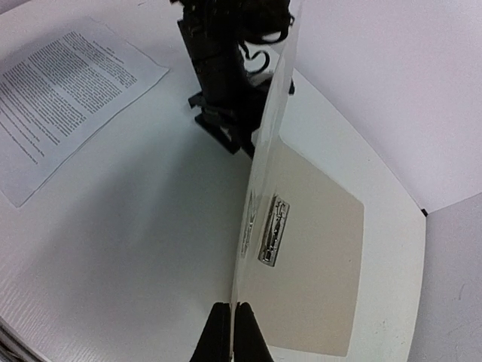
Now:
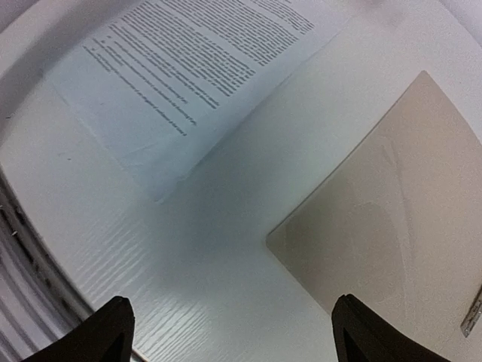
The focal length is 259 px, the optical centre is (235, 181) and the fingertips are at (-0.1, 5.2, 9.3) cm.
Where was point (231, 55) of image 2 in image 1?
[72, 106]
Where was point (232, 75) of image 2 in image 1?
[71, 121]
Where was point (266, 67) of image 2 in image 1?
[94, 114]
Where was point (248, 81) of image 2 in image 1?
[81, 125]
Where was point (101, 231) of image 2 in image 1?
out of view
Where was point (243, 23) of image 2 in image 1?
[85, 81]
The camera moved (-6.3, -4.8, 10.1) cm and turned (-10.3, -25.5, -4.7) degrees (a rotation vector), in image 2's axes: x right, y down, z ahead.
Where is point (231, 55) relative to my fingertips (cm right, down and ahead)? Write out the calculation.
In image 1: (72, 106)
Lens distortion: too large to triangulate
Depth ≈ 22.9 cm
Right of the camera ≈ -0.4 cm
Down from the camera ≈ -12.0 cm
Offset = (right, down, depth) − fingertips = (-0.4, -12.0, 22.9) − (-0.1, 5.2, 9.3) = (-0.3, -17.2, 13.6) cm
Between the fingers? no
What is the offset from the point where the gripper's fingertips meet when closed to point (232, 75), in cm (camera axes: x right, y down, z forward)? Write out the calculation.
In image 1: (71, 121)
Lens distortion: too large to triangulate
Depth ≈ 22.5 cm
Right of the camera ≈ -0.3 cm
Down from the camera ≈ -9.8 cm
Offset = (right, down, depth) − fingertips = (-0.3, -9.8, 22.5) − (-0.1, 5.2, 9.3) = (-0.2, -15.0, 13.2) cm
Between the fingers? no
